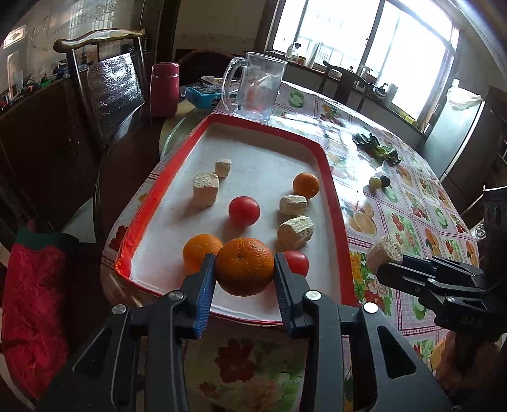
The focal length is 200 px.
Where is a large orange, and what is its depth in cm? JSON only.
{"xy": [305, 185], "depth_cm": 23.9}
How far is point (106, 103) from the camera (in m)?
0.433
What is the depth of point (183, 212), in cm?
20.2
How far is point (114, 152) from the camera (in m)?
0.295
